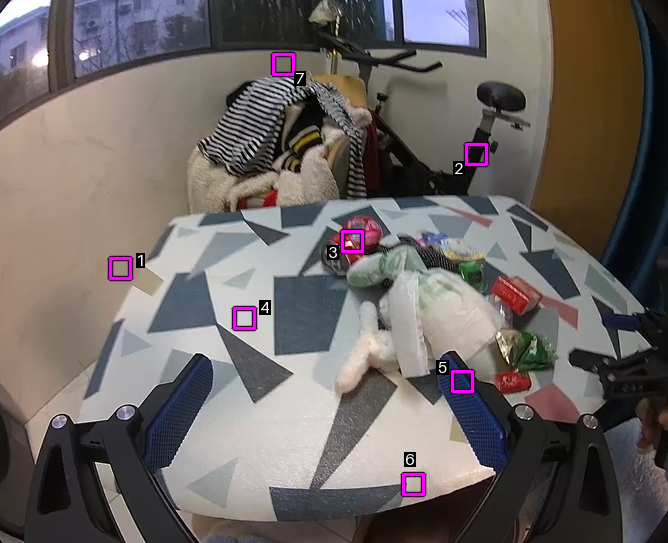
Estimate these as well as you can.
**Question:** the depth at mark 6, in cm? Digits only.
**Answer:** 18

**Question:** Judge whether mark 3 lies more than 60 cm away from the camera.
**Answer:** Nope

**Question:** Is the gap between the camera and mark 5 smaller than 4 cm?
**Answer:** Nope

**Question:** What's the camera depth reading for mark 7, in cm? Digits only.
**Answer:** 108

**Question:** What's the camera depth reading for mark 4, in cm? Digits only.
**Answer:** 35

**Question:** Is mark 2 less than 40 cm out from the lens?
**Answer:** Nope

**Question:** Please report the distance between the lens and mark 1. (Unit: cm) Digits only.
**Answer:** 84

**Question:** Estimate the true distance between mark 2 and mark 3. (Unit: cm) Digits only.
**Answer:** 88

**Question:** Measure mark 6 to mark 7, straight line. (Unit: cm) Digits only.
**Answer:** 155

